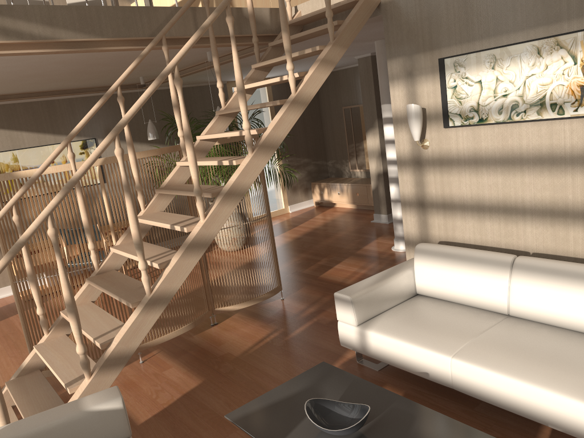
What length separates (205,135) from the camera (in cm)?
388

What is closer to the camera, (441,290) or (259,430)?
(259,430)

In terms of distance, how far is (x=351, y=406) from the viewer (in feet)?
7.95

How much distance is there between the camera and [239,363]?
12.5 ft

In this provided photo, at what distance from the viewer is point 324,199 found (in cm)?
917

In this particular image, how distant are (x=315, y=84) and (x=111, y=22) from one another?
61.4 inches

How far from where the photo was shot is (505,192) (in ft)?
11.3

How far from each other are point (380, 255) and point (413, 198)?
1947 mm

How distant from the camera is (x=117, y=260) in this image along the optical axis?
3684mm

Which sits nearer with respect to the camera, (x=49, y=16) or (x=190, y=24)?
(x=49, y=16)

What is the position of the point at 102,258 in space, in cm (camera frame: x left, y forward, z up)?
(142, 380, -30)

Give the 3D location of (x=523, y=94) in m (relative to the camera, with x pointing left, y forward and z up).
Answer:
(-1.45, 3.17, 0.78)

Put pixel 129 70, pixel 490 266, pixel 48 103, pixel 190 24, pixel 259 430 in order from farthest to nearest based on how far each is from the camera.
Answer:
pixel 48 103
pixel 190 24
pixel 129 70
pixel 490 266
pixel 259 430

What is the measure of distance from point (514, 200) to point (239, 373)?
2260 mm

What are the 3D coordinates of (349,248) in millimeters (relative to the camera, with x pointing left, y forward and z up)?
(-722, 6374, -377)

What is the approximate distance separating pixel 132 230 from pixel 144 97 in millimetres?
734

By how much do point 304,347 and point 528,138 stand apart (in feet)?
7.13

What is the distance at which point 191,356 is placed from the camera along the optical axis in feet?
13.2

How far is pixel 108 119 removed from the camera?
23.3ft

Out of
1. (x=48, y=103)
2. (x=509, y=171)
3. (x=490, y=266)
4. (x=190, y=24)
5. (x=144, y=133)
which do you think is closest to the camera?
(x=490, y=266)

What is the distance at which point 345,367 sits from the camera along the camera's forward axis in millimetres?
3518

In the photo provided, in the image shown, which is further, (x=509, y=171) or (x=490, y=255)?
(x=509, y=171)

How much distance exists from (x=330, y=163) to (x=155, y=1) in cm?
435
